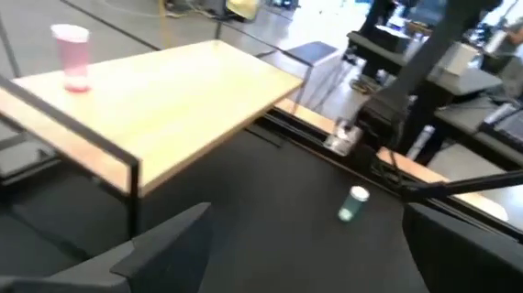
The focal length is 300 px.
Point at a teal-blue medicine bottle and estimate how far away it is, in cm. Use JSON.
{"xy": [357, 197], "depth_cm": 47.4}
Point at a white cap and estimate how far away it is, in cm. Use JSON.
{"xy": [68, 32], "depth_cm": 28.1}
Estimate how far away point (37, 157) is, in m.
0.39
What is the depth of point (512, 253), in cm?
6.7
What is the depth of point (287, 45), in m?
4.39
